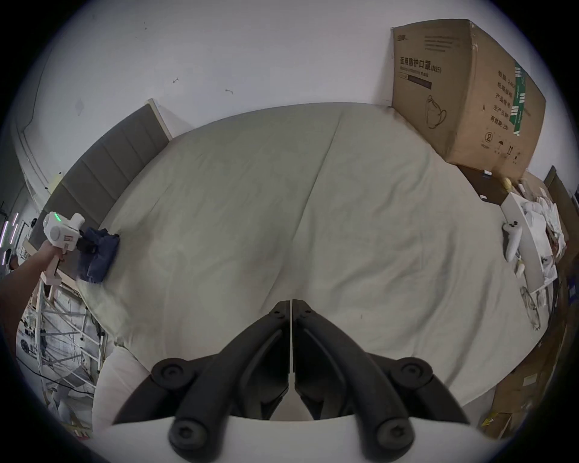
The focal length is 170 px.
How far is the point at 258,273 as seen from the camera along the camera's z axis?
26.1 cm

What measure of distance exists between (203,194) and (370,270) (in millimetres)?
420

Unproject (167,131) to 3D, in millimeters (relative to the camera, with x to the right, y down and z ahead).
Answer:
(-917, -759, 931)

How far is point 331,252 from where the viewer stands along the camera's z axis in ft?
0.862

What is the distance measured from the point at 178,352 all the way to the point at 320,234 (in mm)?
318

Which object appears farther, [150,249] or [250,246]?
[150,249]

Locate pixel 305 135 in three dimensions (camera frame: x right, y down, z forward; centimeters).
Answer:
(5.4, -31.9, 50.7)

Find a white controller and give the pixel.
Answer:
(512, 241)

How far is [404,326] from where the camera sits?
0.179m

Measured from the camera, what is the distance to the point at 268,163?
1.425 ft

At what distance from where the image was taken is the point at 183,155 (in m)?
0.637

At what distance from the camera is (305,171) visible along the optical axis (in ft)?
1.272

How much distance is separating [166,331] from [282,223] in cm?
29.6

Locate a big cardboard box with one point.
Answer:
(464, 93)

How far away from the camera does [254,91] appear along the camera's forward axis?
0.751 meters

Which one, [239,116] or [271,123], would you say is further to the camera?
[239,116]

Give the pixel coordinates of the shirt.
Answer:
(100, 253)

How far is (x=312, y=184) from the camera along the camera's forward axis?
358 mm

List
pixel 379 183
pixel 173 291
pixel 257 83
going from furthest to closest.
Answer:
pixel 257 83 > pixel 379 183 > pixel 173 291

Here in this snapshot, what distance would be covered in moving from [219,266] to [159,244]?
0.200 m
